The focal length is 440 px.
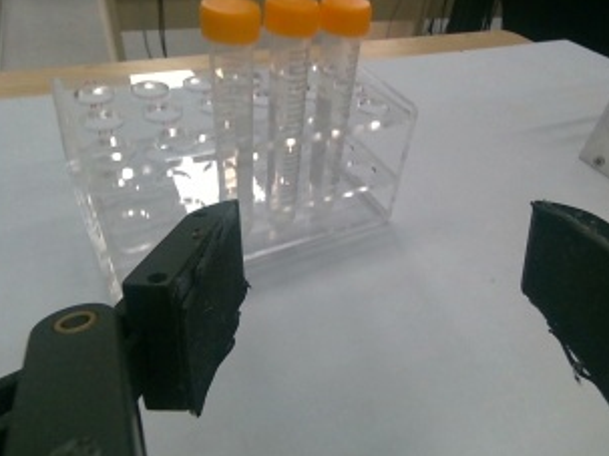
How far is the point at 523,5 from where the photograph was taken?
1.290 metres

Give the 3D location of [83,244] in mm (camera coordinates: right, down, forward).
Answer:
(-113, 8, 233)

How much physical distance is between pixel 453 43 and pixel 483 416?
0.534m

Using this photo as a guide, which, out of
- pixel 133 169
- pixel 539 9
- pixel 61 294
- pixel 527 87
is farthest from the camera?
pixel 539 9

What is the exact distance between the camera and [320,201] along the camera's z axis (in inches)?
9.13

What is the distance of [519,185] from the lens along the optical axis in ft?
0.981

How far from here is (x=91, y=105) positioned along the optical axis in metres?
0.193

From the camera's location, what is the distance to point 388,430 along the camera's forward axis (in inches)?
6.57

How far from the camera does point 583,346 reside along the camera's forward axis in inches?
3.14

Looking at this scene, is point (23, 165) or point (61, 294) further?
point (23, 165)

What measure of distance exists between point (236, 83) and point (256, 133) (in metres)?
0.028

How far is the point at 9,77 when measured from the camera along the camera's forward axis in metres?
0.404

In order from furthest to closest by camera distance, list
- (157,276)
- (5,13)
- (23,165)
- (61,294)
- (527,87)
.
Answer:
1. (5,13)
2. (527,87)
3. (23,165)
4. (61,294)
5. (157,276)

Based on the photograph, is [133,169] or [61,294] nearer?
[133,169]

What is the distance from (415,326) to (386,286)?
0.087 feet

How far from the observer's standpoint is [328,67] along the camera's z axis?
0.184 meters

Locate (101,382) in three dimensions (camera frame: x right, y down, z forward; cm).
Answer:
(-2.4, 1.9, 5.5)

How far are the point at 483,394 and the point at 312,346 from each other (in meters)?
0.076

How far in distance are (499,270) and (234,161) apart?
0.155 m

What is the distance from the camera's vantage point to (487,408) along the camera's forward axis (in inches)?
6.88

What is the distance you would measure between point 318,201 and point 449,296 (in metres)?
0.084

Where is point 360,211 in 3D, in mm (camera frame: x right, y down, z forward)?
(33, -9, 250)

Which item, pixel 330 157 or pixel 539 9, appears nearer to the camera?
pixel 330 157
